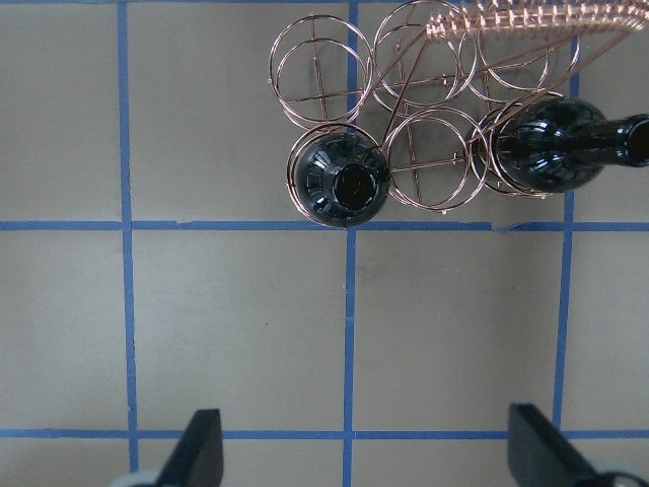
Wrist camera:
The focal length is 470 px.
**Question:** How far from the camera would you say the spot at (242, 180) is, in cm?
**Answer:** 50.2 cm

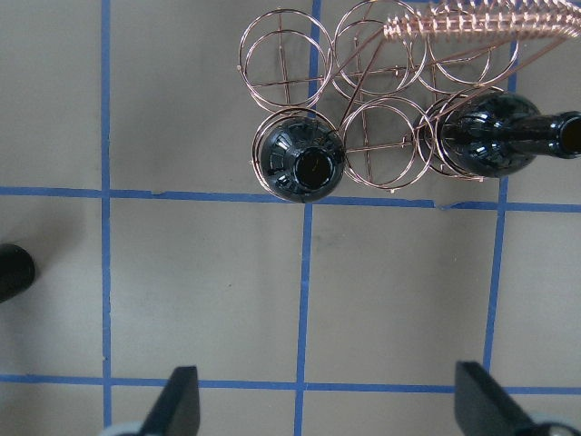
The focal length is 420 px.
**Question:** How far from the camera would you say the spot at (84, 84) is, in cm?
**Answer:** 48.5 cm

